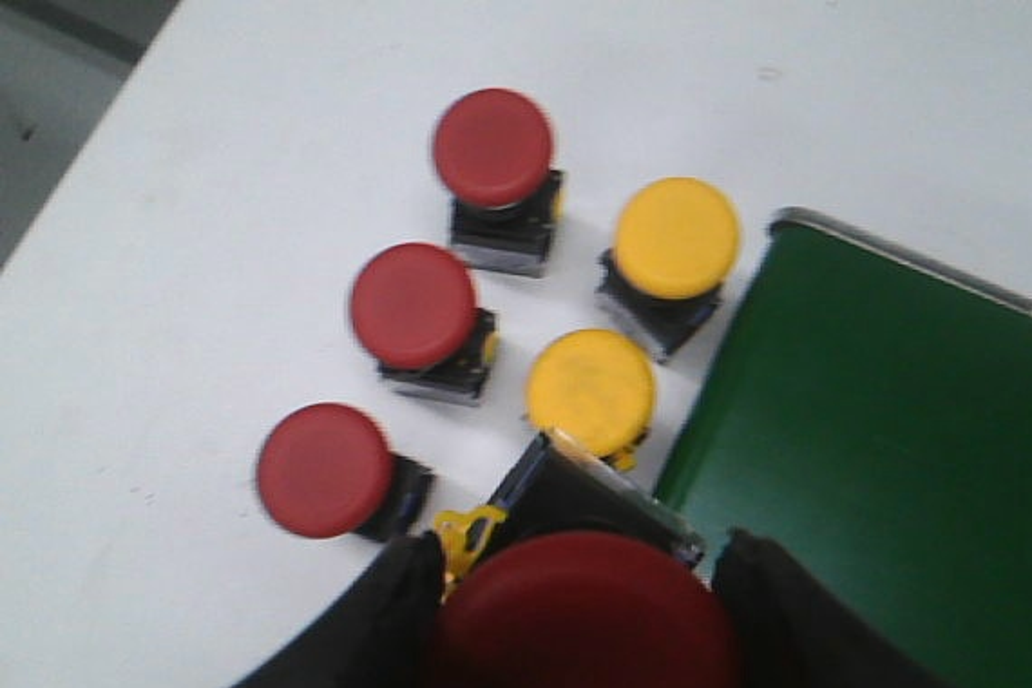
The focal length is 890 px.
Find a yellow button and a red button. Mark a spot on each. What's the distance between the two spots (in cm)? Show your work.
Yellow button: at (678, 234), depth ≈ 26.6 cm
Red button: at (328, 460), depth ≈ 25.2 cm
Offset across the image ≈ 12.0 cm
Depth offset = 26.6 − 25.2 = 1.4 cm
Total distance = √(offset across the image² + depth offset²) = √(12.0² + 1.4²) = 12.1 cm
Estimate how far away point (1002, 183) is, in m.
0.35
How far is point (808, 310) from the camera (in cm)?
26.7
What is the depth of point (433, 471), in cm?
31.8
